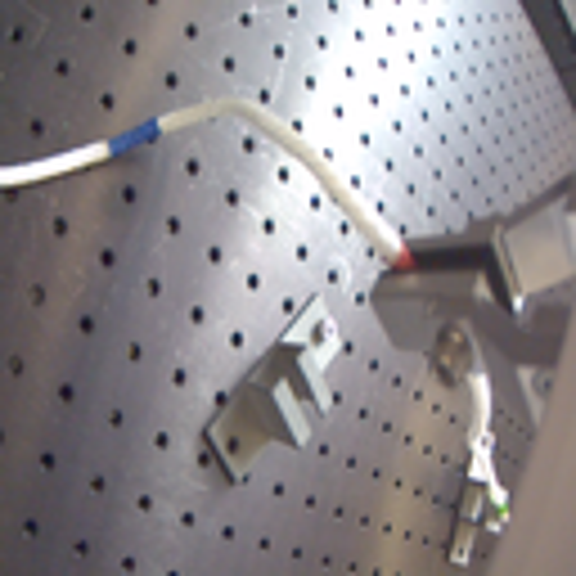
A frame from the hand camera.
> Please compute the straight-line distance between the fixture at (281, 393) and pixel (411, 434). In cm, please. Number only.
13.8
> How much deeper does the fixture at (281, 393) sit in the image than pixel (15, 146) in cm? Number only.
4.5
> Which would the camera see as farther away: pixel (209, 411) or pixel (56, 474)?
pixel (209, 411)
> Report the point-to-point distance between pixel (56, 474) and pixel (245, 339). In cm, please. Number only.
10.6
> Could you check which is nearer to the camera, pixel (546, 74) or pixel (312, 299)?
pixel (312, 299)
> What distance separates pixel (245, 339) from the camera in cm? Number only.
24.0
